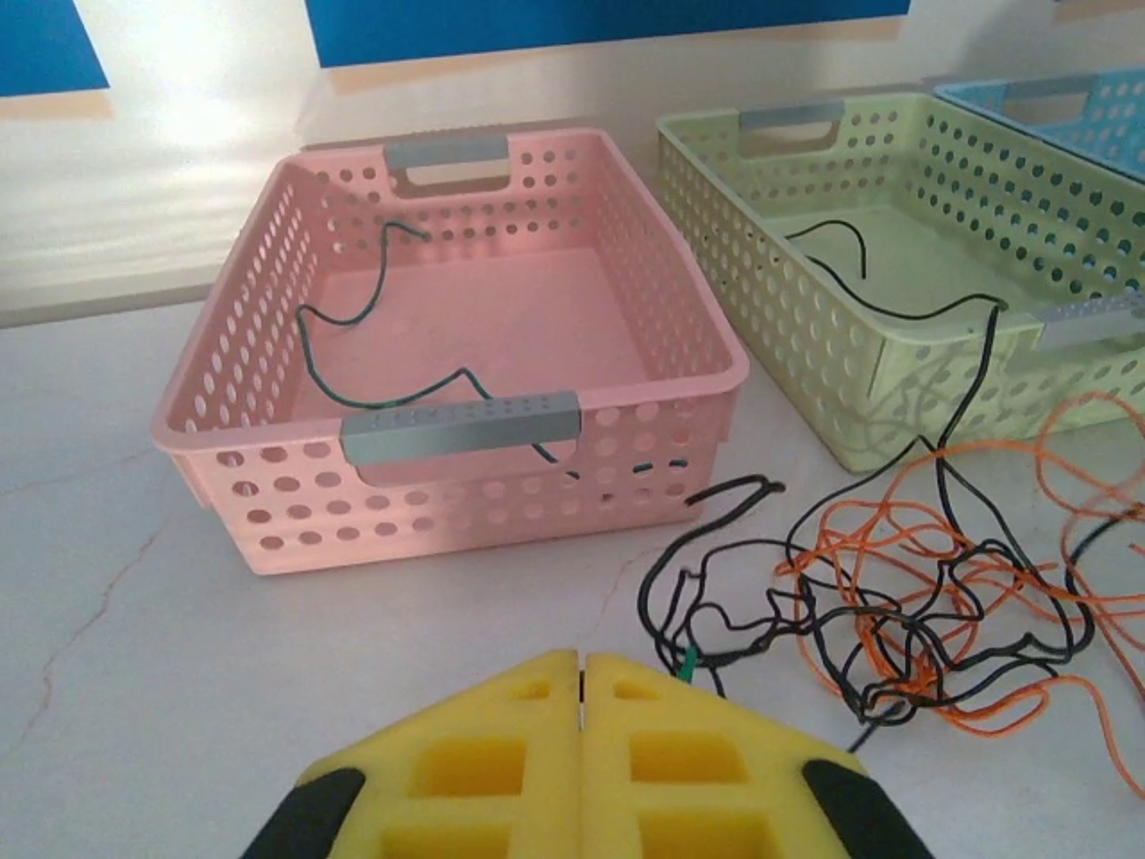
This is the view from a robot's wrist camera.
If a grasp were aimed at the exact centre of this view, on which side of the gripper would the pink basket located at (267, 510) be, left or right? left
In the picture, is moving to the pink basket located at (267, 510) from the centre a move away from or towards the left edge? towards
